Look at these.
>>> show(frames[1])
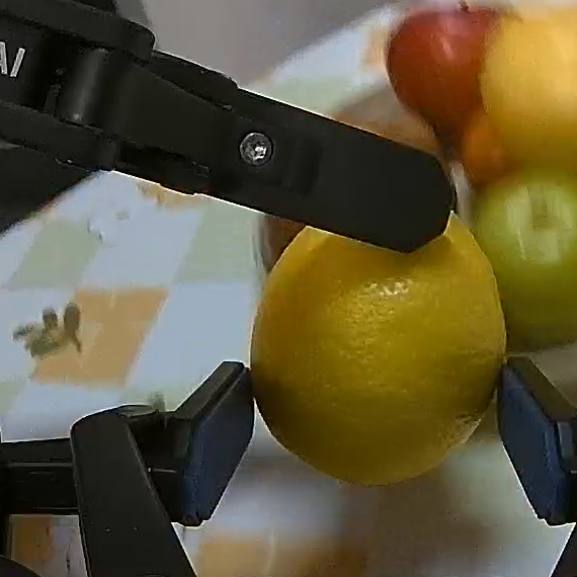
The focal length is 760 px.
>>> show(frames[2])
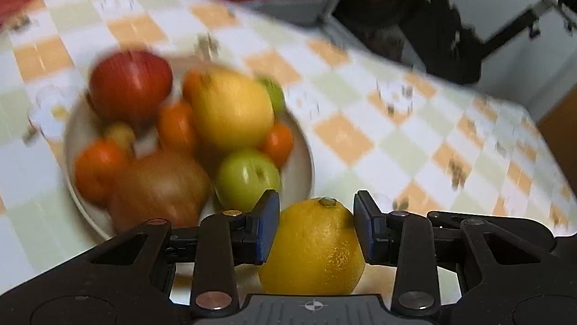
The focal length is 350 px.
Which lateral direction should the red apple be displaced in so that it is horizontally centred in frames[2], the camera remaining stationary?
right
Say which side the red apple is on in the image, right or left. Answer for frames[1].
right
